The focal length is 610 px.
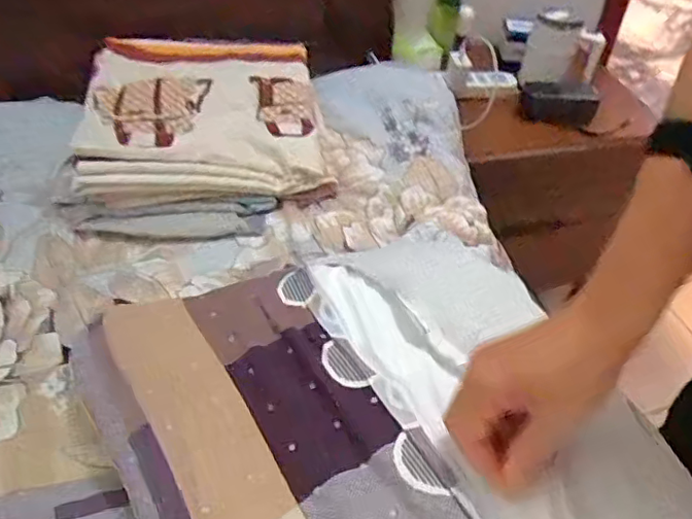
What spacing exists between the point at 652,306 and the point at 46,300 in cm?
59.3

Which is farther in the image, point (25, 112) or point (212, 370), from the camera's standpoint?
point (25, 112)

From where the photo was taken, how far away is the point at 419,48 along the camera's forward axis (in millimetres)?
1174

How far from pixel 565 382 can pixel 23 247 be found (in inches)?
24.60

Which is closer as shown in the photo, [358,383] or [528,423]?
[528,423]

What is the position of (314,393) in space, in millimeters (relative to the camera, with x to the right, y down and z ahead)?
(-24, 101, 453)

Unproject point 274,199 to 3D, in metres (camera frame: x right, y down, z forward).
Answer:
(-0.090, -0.075, 0.758)

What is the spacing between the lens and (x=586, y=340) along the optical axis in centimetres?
35.5

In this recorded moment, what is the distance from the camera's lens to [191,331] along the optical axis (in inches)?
19.99

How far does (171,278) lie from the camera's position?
68.8 centimetres

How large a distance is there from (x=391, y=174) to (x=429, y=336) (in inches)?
14.84

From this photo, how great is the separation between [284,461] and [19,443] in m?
0.275

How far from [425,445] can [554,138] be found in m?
0.815

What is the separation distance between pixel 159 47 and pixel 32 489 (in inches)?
25.81

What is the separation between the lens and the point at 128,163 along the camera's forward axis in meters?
0.711

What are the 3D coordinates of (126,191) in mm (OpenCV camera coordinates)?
(-259, -81, 712)

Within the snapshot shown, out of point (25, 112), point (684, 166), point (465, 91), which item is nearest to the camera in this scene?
point (684, 166)

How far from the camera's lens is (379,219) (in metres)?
0.753

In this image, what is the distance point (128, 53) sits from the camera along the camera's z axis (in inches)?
35.07

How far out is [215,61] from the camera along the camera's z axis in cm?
89.8

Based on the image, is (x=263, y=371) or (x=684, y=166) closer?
(x=684, y=166)

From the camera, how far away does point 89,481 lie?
0.516 meters

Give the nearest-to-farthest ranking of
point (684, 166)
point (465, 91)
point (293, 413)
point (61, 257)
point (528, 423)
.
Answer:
point (684, 166) < point (528, 423) < point (293, 413) < point (61, 257) < point (465, 91)
